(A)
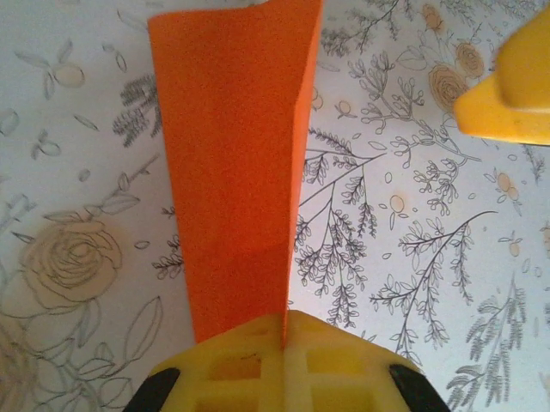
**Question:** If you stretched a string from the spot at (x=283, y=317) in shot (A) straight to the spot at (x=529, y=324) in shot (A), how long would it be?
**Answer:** 174 mm

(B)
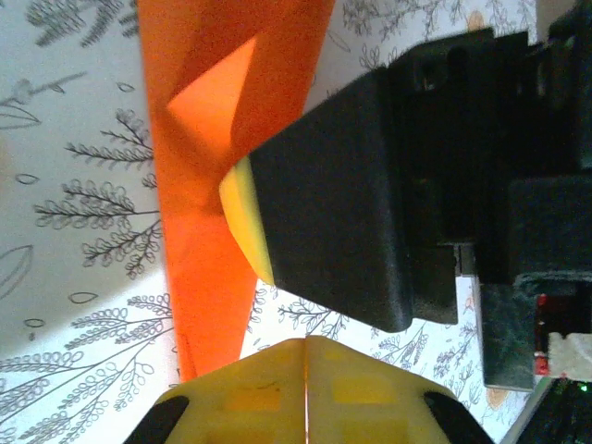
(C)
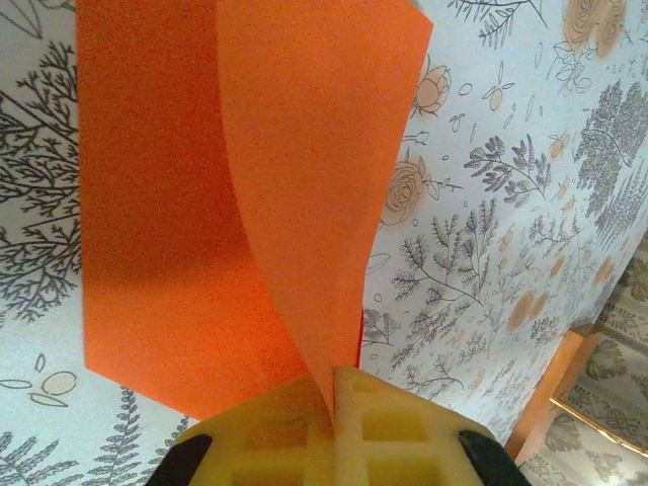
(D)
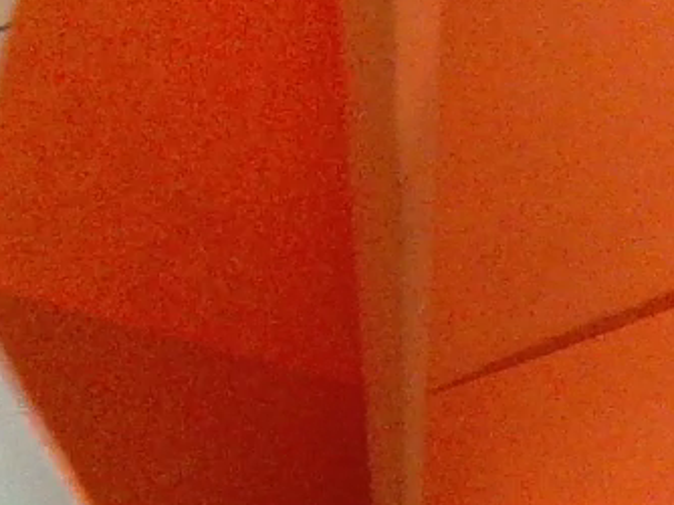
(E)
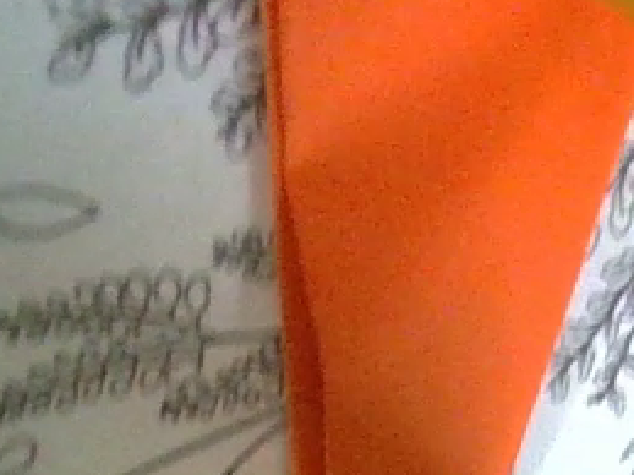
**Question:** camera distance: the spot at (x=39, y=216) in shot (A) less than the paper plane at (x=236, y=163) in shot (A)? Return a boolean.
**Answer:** True

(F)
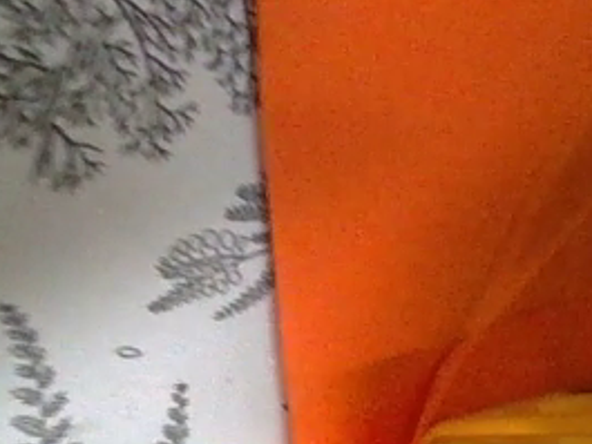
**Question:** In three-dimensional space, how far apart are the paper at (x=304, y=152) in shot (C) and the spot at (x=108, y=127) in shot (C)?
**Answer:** 51 mm

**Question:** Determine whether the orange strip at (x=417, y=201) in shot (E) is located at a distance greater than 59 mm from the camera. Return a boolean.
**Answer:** True

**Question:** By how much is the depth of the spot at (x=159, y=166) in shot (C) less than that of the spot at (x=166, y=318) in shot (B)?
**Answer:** 30 mm

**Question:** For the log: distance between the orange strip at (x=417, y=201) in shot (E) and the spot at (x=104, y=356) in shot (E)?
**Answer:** 28 mm

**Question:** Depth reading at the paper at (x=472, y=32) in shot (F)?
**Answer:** 137 mm

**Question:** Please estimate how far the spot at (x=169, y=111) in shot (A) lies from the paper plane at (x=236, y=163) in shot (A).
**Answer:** 32 mm

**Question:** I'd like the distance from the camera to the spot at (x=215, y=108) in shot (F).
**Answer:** 120 mm

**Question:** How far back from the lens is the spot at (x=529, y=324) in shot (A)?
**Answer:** 185 mm

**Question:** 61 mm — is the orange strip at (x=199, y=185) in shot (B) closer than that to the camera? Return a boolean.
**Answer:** False

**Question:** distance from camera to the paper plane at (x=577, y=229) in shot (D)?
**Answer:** 80 mm

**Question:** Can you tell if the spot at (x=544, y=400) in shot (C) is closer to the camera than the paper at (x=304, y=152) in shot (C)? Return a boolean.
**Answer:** False

